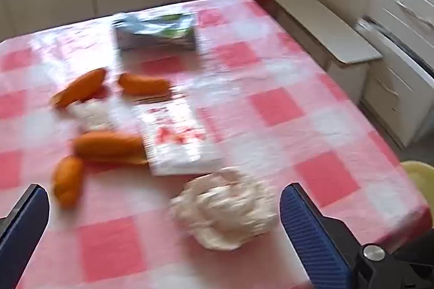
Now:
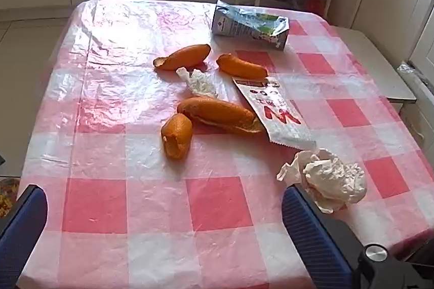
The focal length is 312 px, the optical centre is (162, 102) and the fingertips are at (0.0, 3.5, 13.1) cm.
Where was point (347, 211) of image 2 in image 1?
[263, 239]
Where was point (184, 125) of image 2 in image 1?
[70, 170]
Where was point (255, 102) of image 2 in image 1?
[151, 125]
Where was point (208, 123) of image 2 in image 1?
[101, 160]
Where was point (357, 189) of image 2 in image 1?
[266, 216]
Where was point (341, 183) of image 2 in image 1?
[242, 212]
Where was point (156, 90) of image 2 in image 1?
[53, 131]
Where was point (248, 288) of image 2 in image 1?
out of view
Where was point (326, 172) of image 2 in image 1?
[221, 204]
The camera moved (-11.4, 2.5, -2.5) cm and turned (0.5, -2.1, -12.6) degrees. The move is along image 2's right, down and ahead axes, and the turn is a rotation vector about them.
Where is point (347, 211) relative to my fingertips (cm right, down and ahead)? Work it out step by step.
In image 1: (263, 239)
Lens distortion: too large to triangulate
Depth by eye ≈ 26.4 cm
Right of the camera ≈ 18.8 cm
Down from the camera ≈ 11.1 cm
Offset = (right, down, depth) - fingertips = (18.8, 11.1, 26.4) - (0.0, 3.5, 13.1) = (18.8, 7.6, 13.3) cm
Would the fingertips close on that exact spot? no
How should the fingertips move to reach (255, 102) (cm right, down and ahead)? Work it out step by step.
In image 1: (151, 125)
Lens distortion: small
With the camera's turn undone = (151, 125) rotated by (-0.5, 2.1, 12.6) degrees = (157, 126)
Parallax in x = 157 - 255 = -98 px
Pixels from centre = 157 - 162 = -5 px
Depth = (focal length · move right - pixels from centre · move ahead) / parallax = (312 · (-11.4) - (-5) · (-2.5)) / (-98) = (-3556.8 - 12.5) / (-98) = -3569.3 / (-98) = 36.4 cm
Right of the camera ≈ 11.2 cm
Down from the camera ≈ 0.1 cm
Offset = (right, down, depth) - fingertips = (11.2, 0.1, 36.4) - (0.0, 3.5, 13.1) = (11.2, -3.4, 23.3) cm
Would the fingertips close on that exact spot? no
